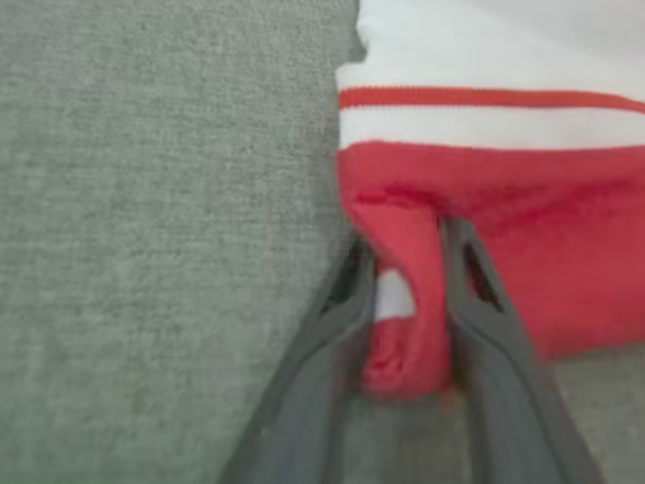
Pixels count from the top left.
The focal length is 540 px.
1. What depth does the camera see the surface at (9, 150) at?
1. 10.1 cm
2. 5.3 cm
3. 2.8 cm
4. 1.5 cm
1
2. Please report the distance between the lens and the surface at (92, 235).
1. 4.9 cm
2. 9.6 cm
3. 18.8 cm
2
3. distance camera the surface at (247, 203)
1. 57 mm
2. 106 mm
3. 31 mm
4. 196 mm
2
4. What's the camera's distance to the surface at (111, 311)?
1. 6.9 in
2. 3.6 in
2
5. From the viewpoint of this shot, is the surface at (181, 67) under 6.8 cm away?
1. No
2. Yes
1
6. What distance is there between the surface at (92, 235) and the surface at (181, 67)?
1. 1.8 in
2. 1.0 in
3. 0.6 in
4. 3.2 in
1
